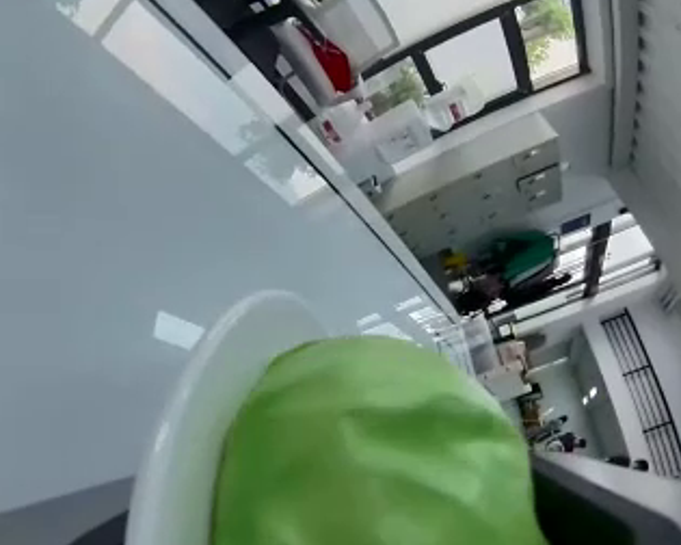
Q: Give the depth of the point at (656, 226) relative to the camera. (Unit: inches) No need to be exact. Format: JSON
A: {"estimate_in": 99}
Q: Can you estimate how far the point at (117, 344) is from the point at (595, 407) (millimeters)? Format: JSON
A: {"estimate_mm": 8858}
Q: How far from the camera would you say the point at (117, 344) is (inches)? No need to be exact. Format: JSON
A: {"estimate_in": 4}
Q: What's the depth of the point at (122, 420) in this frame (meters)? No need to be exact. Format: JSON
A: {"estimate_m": 0.10}
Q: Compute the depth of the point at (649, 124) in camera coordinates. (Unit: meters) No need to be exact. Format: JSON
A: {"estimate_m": 2.18}
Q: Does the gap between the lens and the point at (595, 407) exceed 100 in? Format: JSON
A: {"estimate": true}
